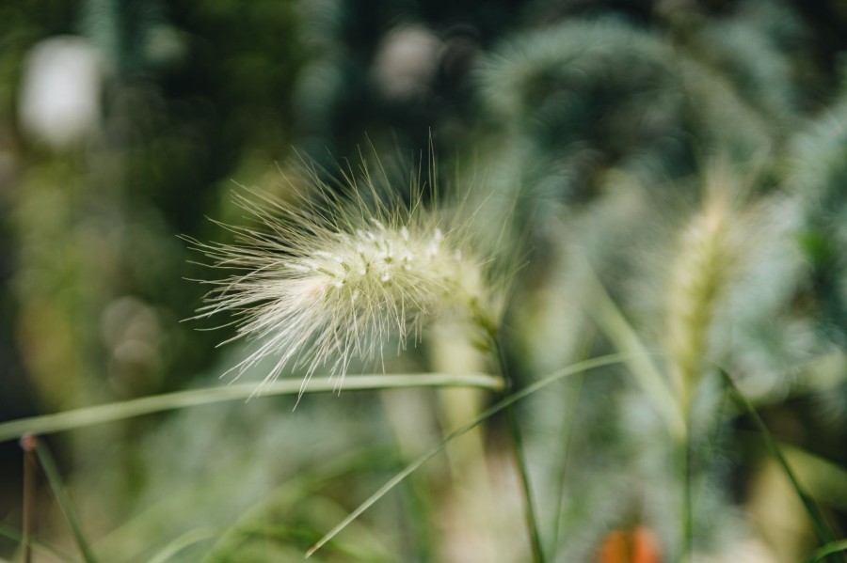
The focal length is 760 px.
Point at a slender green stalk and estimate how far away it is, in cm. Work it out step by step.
Position in the image: (464, 430)
Edge pixels: (306, 552), (622, 354)
Size in the image = √((622 − 306)² + (552 − 354)²) = 373 px
Physical size ≈ 9.7 cm
Distance from the camera = focal length × physical size / size in the image = 760 × 9.7 / 373 = 19.8 cm
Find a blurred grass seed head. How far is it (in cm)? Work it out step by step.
Position in the image: (347, 274)
Edge pixels: (206, 297), (491, 260)
Size in the image = √((491 − 206)² + (297 − 260)²) = 287 px
Physical size ≈ 9.2 cm
Distance from the camera = focal length × physical size / size in the image = 760 × 9.2 / 287 = 24.4 cm
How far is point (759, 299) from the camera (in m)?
0.310
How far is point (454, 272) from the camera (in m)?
0.234
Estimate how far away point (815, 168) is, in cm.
29.3
